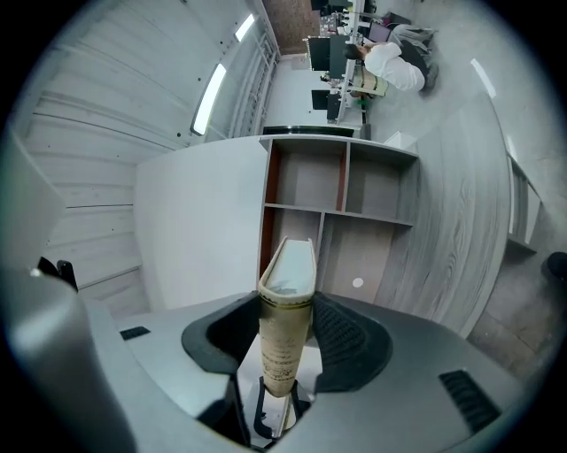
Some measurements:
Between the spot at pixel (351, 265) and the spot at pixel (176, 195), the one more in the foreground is the spot at pixel (351, 265).
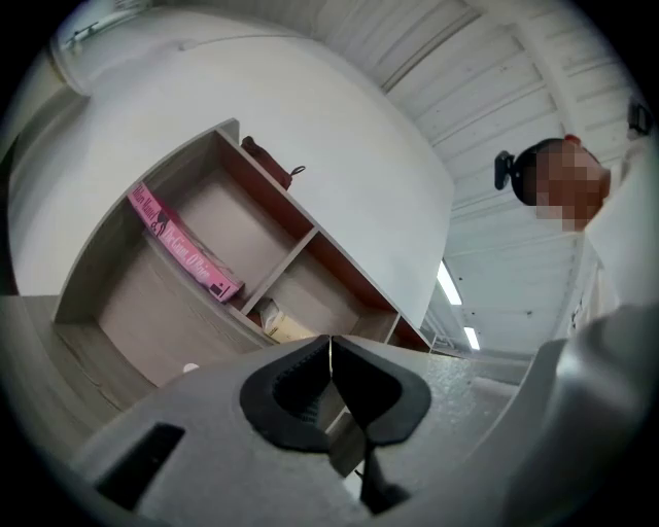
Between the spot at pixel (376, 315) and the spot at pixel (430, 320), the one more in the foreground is the spot at pixel (376, 315).
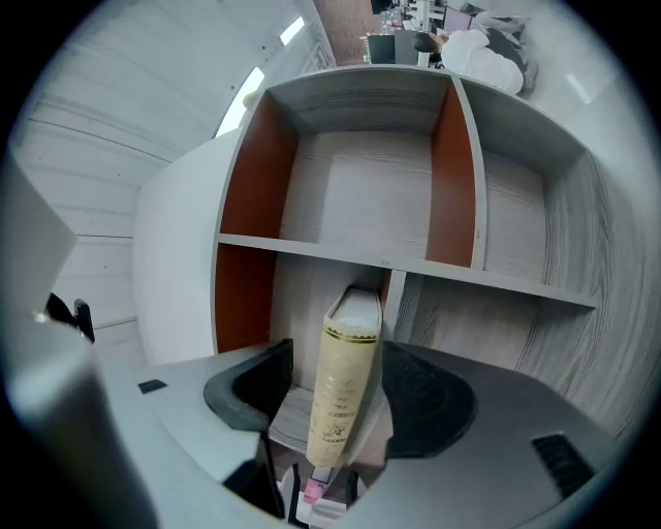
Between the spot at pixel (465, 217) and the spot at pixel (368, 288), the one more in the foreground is the spot at pixel (465, 217).
